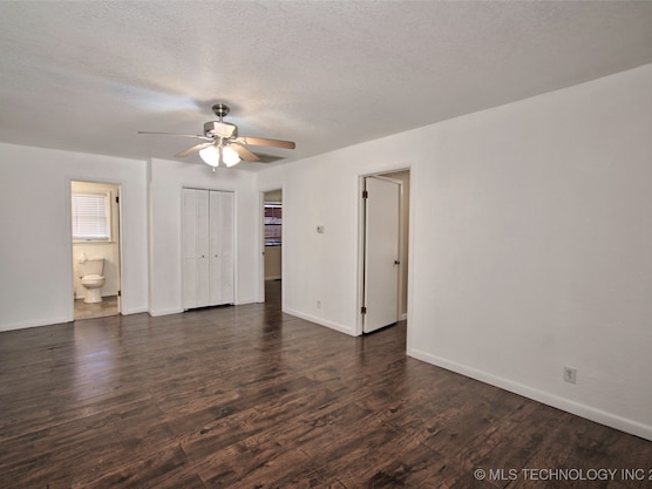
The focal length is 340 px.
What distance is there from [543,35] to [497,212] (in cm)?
143

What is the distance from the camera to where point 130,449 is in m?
2.03

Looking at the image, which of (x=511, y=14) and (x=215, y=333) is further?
(x=215, y=333)

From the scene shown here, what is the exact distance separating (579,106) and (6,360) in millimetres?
5618

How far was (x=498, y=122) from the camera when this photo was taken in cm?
299

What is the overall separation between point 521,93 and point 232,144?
2.36 metres

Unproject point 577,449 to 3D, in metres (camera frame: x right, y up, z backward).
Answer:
(1.58, -1.29, -2.22)

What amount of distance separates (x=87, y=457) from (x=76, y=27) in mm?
2449

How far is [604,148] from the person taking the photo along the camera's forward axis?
2.48m

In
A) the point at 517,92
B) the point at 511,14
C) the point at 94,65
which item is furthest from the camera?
the point at 517,92

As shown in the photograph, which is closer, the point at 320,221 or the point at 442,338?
the point at 442,338

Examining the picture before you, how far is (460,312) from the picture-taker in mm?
3306

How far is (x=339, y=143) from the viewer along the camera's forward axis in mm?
4188

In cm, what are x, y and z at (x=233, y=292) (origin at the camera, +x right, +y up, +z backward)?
(-167, -87, -599)

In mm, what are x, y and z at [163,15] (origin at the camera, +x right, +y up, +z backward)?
(-821, 1151, -1652)

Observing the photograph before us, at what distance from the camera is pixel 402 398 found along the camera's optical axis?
2.80m

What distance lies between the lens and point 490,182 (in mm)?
3062

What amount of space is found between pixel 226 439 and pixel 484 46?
2900mm

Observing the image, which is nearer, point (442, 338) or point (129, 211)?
point (442, 338)

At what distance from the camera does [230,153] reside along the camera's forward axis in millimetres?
2842

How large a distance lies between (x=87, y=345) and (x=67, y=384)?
107cm

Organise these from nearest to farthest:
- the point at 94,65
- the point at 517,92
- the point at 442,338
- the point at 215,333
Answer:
the point at 94,65 < the point at 517,92 < the point at 442,338 < the point at 215,333

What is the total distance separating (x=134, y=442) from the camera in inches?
82.6
